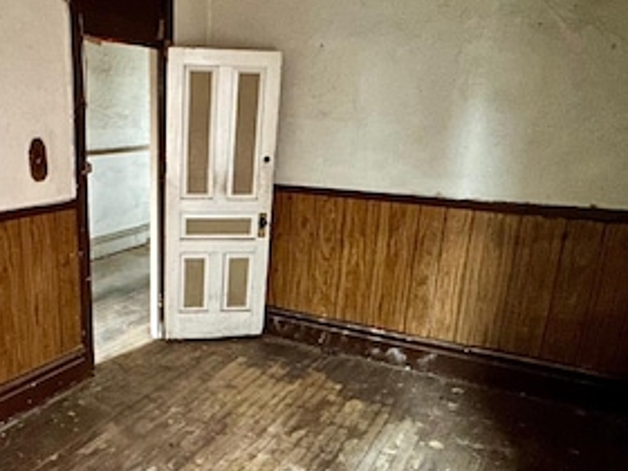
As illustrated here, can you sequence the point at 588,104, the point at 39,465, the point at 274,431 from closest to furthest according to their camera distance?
the point at 39,465, the point at 274,431, the point at 588,104

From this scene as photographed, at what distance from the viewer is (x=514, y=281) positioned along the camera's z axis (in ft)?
12.3

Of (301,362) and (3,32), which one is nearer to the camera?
(3,32)

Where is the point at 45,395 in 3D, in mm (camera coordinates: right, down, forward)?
(-1516, 909, 2917)

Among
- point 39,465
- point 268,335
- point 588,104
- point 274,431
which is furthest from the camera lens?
point 268,335

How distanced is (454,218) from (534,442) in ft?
4.46

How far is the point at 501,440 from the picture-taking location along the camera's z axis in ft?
10.2

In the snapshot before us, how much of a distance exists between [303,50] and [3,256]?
2.41 m

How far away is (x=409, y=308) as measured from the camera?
156 inches

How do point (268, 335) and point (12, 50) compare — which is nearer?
point (12, 50)

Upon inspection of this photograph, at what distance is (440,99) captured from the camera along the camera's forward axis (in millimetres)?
3753

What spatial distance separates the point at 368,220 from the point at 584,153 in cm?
121

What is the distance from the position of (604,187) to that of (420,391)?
1.48m

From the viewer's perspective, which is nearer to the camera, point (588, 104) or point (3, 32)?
point (3, 32)

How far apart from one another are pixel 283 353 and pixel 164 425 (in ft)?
4.17

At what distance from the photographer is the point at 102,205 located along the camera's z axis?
6055 mm

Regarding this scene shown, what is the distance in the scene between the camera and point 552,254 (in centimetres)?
365

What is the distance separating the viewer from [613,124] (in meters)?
3.49

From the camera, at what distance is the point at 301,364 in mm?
3800

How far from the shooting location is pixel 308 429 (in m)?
2.97

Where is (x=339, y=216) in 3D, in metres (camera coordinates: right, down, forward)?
(0.12, -0.11, 4.07)

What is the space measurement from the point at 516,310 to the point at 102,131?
173 inches

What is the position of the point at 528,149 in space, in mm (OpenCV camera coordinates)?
(1130, -455, 3643)
